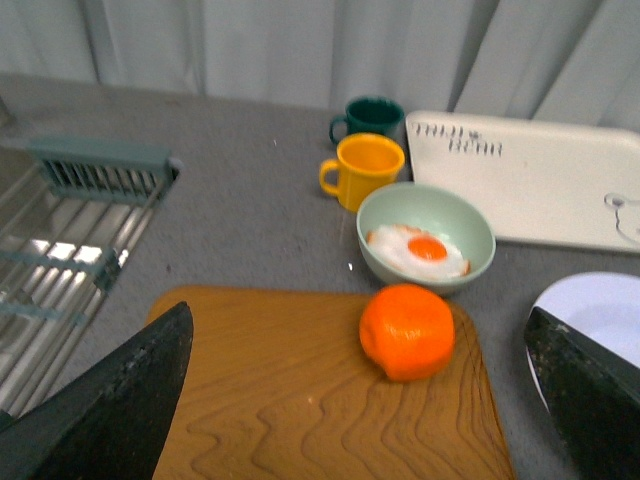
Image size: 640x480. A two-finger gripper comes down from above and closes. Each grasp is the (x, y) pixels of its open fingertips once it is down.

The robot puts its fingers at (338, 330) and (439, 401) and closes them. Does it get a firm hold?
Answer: No

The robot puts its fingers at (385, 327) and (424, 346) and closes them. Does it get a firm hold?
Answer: No

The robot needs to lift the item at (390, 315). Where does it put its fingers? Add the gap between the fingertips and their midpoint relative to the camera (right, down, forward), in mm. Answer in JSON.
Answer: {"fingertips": [[353, 313], [460, 361]], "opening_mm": 90, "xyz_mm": [68, 72, 317]}

